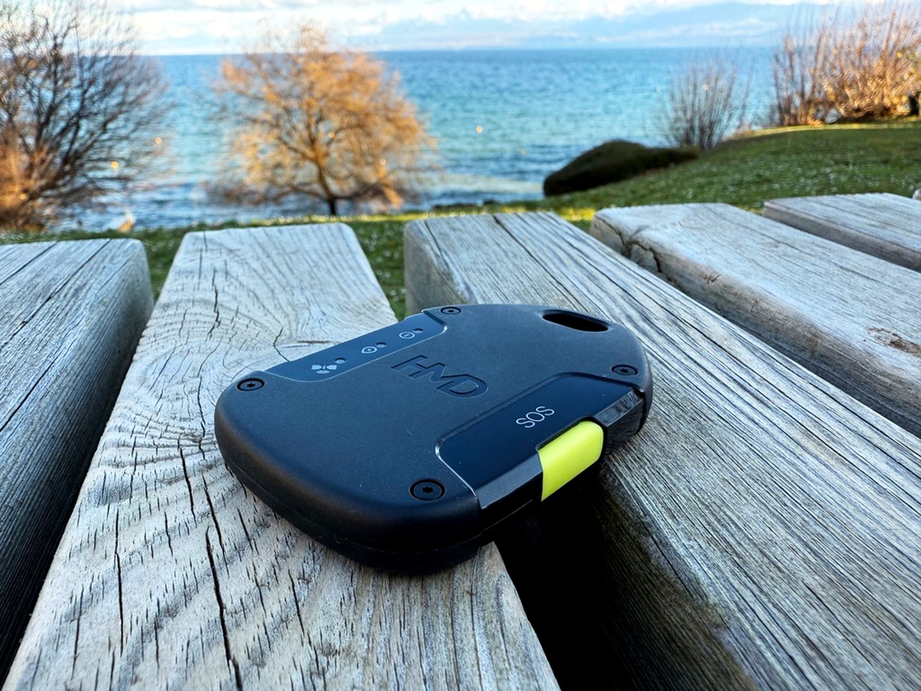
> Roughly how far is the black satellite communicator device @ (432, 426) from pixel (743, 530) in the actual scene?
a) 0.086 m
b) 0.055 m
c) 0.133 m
b)
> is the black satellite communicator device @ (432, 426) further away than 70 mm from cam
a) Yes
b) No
a)
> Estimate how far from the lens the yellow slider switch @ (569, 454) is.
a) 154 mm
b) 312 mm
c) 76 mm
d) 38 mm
a)
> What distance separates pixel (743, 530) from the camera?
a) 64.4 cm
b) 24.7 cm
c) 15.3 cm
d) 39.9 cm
c)
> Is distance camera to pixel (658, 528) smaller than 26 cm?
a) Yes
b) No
a)
